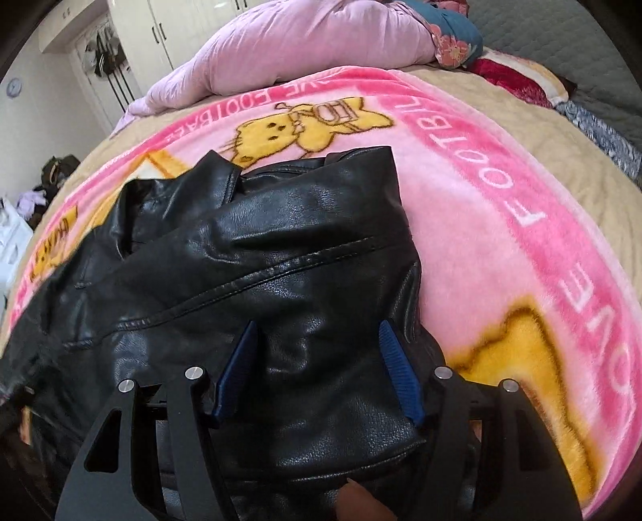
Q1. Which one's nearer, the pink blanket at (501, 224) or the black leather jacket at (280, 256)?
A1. black leather jacket

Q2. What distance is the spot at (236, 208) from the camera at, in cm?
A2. 13.3

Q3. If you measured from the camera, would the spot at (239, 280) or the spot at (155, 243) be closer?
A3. spot at (239, 280)

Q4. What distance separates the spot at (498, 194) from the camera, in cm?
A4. 16.1

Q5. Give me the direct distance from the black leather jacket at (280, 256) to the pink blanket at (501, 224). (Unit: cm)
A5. 15.7

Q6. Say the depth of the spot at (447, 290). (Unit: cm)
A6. 12.8

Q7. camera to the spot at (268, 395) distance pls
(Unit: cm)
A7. 9.9

